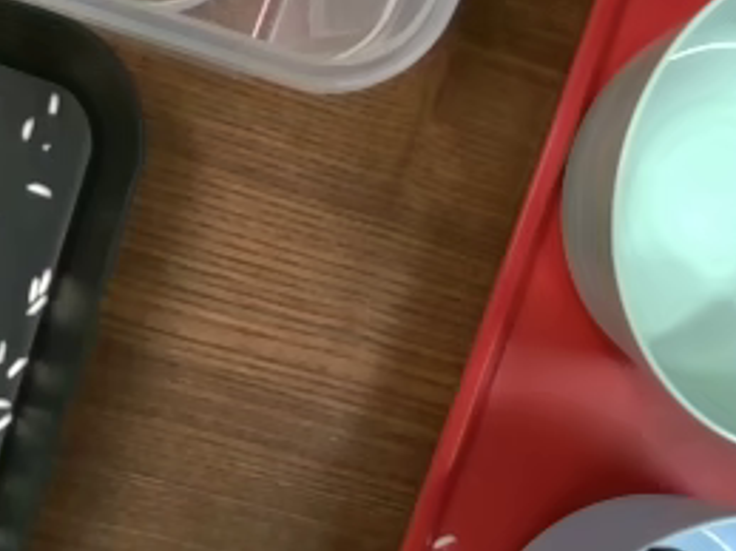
### What distance separates the spot at pixel x=396, y=61 from the camera in millimetres?
~141 millimetres.

### Let me know the depth of the spot at pixel x=254, y=379. I need it in millimetres.
~244 millimetres.

### At what distance from the camera does the spot at pixel x=29, y=61 appear in millimetres?
~212 millimetres.

### How far from the camera would you say the spot at pixel x=328, y=168 is in millimetres?
~244 millimetres.

### Can you tell how far the spot at pixel x=80, y=492 is from the camera in millimetres?
~233 millimetres.

### Distance of the spot at pixel x=379, y=38 from the lens in millimetres?
~142 millimetres.

### What distance separates the spot at pixel x=95, y=35 from the camera in millimetres?
~211 millimetres.

